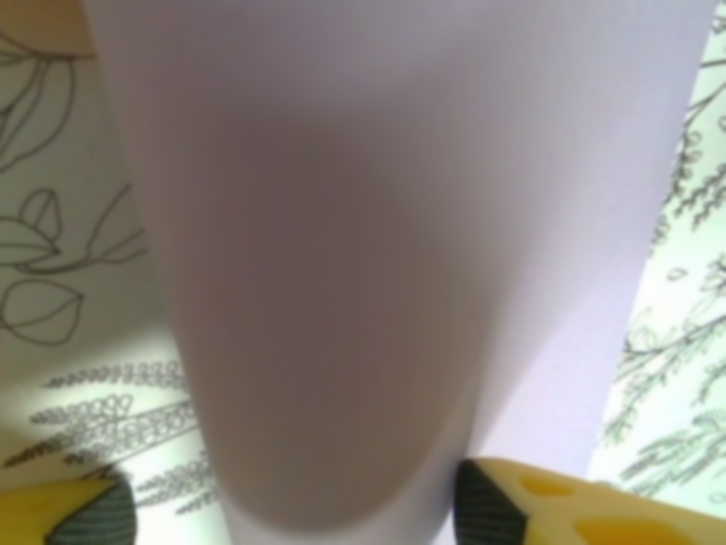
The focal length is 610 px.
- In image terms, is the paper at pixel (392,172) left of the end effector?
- no
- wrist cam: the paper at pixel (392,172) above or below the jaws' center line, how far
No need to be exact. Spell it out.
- up five centimetres
